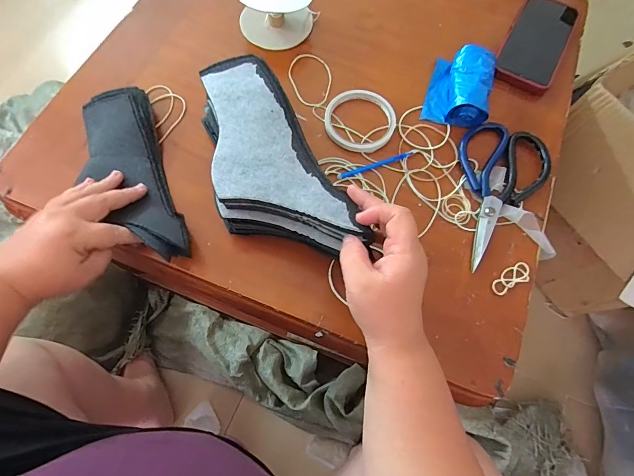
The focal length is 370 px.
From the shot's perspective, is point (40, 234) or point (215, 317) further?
point (215, 317)

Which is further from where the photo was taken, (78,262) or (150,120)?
(150,120)

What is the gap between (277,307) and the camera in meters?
0.387

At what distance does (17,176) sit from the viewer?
0.422 m

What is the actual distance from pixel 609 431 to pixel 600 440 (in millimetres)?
65

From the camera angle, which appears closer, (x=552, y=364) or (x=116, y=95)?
(x=116, y=95)

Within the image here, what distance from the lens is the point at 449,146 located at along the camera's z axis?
1.513 feet

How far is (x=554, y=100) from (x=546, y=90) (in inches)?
0.74

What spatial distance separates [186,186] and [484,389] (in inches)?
15.23

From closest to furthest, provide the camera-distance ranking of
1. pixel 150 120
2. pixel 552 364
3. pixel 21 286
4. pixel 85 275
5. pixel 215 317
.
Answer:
pixel 21 286 → pixel 85 275 → pixel 150 120 → pixel 215 317 → pixel 552 364

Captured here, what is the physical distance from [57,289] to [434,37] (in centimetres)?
55.6

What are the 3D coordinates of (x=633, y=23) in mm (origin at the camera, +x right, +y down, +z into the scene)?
(1027, -694, 1196)

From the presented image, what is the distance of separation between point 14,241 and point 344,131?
1.196 feet

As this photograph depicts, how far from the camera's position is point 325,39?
51.9cm

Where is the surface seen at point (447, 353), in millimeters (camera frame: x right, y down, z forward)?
(133, 118, 376)

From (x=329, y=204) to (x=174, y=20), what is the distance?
391mm

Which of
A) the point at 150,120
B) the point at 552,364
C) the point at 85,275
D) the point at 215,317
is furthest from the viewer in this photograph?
the point at 552,364

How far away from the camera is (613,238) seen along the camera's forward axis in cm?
55.3

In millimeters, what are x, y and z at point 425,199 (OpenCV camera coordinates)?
(128, -45, 434)

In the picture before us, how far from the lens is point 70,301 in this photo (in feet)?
1.942

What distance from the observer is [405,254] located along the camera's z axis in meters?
0.293

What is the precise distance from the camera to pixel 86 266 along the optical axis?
0.348 meters

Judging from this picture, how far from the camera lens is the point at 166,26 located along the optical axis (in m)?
0.510
